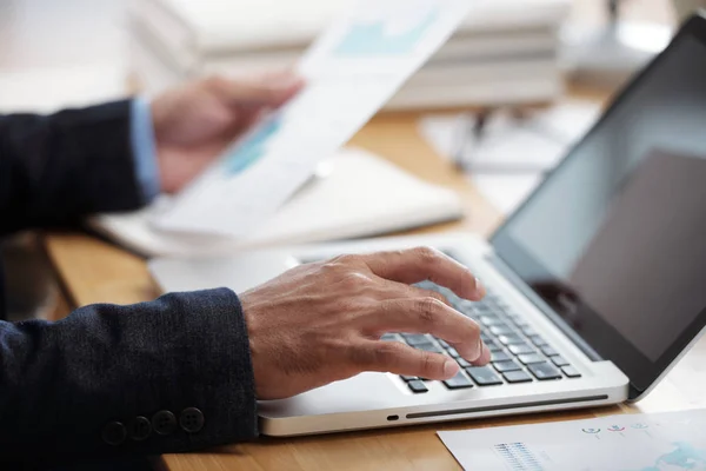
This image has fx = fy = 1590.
For the jacket cuff seen at (x=100, y=156) and the laptop keyboard, whose distance to the camera is larger? Answer in JSON. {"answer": "jacket cuff"}
